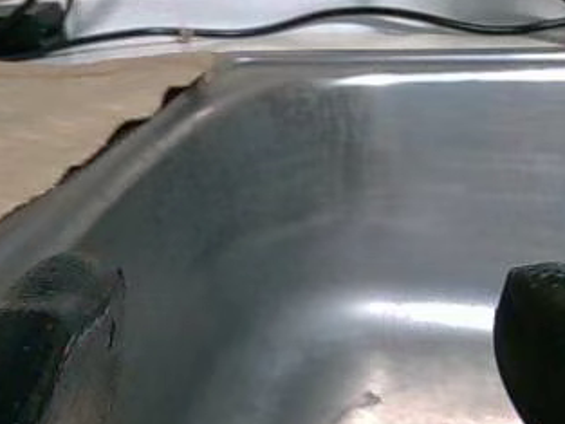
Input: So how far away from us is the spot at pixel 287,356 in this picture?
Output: It's roughly 444mm from the lens.
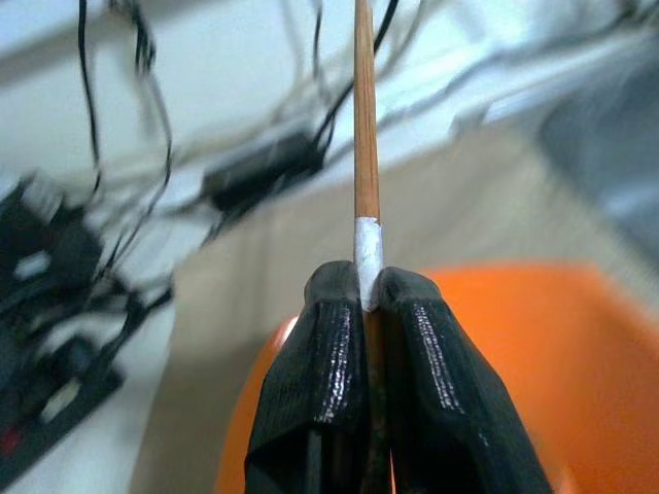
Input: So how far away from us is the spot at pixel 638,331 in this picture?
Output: It's roughly 169mm from the lens.
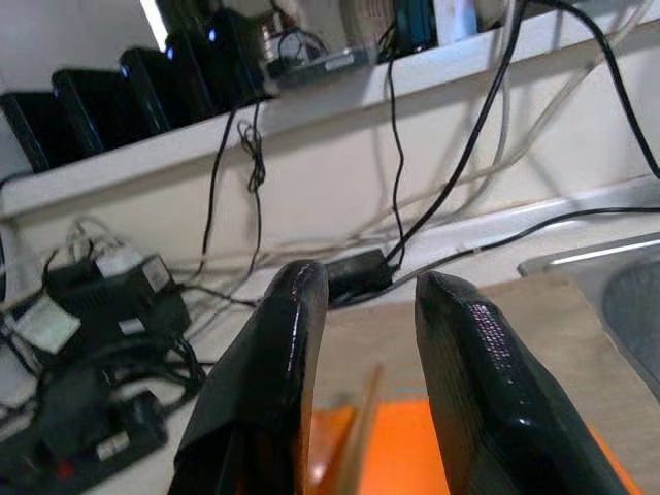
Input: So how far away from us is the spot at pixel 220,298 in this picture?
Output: It's roughly 564mm from the lens.
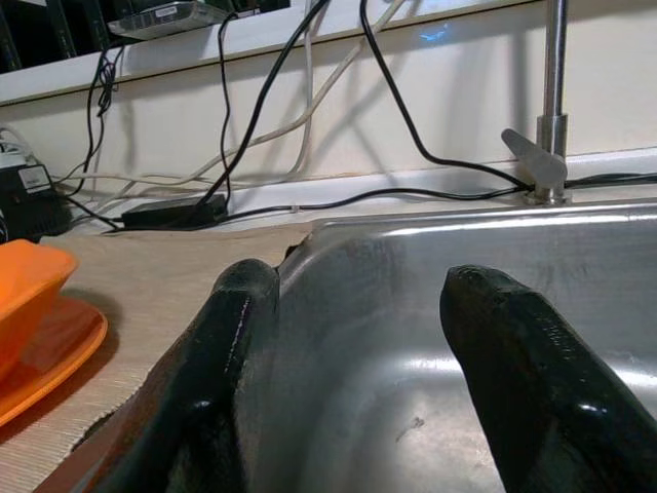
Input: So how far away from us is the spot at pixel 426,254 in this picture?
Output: It's roughly 432mm from the lens.
